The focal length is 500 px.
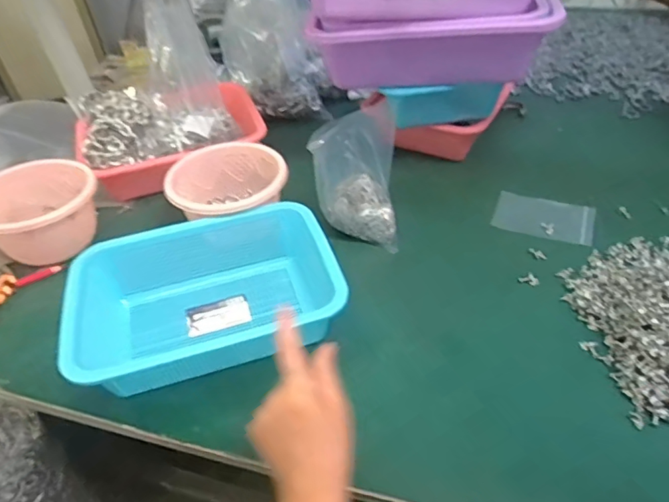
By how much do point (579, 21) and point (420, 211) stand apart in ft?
2.52

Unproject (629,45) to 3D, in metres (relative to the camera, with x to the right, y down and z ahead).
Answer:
(0.603, -0.420, 1.026)

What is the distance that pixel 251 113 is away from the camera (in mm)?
763

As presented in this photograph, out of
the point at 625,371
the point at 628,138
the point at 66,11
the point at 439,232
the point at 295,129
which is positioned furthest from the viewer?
the point at 66,11

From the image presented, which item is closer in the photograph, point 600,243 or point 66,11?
point 600,243

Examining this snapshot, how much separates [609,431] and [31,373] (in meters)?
0.56

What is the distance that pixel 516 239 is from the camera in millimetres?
639

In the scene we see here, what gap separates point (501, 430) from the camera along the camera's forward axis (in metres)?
0.50

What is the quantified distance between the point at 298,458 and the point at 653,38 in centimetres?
114.0

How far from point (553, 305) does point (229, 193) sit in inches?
17.22

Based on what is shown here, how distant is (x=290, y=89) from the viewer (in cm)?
86.4

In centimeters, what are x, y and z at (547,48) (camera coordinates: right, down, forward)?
(43.3, -41.2, 102.3)

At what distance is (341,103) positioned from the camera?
3.049ft

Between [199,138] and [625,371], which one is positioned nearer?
[625,371]

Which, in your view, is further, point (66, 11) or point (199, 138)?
point (66, 11)

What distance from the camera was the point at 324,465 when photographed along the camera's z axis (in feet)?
1.07

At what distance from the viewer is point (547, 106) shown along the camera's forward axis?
2.902 ft

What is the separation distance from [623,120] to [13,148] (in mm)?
930

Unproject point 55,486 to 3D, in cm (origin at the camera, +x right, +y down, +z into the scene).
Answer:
(-49.2, 41.6, 88.7)

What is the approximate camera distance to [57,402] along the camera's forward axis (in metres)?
0.49

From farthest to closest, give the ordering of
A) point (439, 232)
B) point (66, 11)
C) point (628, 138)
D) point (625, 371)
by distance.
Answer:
point (66, 11), point (628, 138), point (439, 232), point (625, 371)

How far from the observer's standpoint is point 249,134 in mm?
753

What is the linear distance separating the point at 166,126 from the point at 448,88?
0.39 meters
